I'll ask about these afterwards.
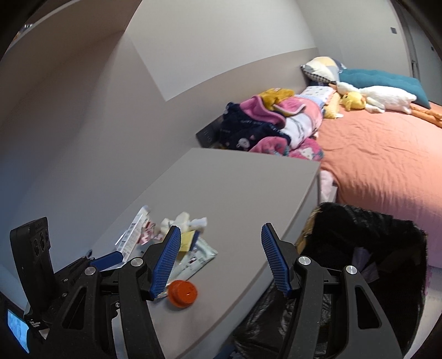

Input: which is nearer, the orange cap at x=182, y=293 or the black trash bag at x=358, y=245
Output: The orange cap
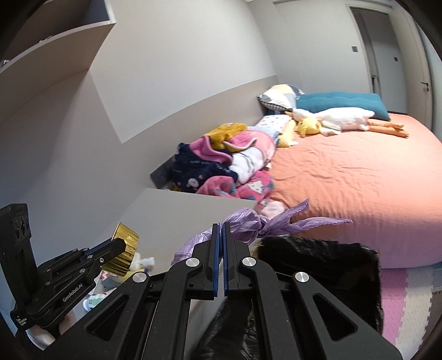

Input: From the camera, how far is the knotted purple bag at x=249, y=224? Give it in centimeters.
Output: 14.3 centimetres
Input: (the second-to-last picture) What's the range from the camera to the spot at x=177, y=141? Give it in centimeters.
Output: 62.2 centimetres
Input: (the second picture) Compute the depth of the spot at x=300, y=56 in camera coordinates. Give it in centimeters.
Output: 177.1 centimetres
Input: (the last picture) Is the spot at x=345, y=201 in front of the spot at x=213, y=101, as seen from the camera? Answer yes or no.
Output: Yes
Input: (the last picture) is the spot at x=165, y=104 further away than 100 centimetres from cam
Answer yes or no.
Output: No
